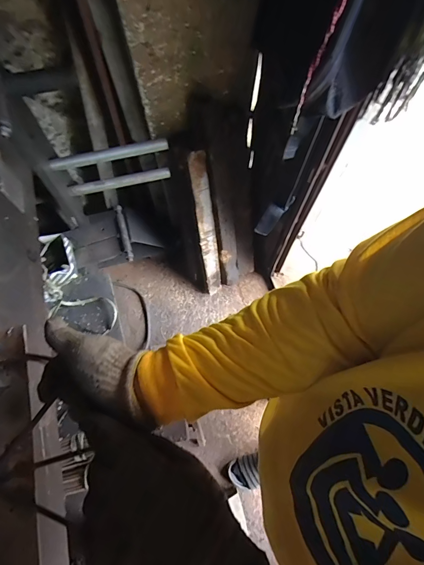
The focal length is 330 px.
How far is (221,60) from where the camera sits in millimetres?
814

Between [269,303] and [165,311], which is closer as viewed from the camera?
[269,303]

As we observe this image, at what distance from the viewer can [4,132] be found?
44.4cm

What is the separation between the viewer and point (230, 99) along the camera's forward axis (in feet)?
2.942

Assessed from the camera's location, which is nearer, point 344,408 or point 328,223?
point 344,408

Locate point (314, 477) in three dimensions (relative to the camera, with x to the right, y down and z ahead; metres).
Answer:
(0.081, 0.154, 0.257)

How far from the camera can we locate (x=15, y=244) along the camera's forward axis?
1.637 ft

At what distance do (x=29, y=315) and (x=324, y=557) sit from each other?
1.492 feet

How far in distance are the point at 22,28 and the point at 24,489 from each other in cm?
93.0

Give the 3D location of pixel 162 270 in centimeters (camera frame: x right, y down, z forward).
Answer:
(-21.6, -5.4, 141.7)

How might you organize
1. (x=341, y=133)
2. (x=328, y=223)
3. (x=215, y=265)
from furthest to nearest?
(x=215, y=265), (x=328, y=223), (x=341, y=133)

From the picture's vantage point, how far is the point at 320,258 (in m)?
1.077

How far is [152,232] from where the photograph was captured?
133.2 cm

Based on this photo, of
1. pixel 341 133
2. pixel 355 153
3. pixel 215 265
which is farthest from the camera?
pixel 215 265

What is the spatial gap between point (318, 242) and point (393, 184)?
0.270 meters

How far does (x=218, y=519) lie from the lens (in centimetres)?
25.5

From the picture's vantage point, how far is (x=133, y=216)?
1262 millimetres

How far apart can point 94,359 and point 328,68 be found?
1.254ft

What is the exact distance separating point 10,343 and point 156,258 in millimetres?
1020

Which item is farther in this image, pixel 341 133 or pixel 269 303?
pixel 341 133

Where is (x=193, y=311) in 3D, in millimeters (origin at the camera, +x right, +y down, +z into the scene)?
(-76, 121, 1364)

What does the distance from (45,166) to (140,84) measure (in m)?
0.315

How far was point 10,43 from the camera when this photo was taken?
2.502 feet
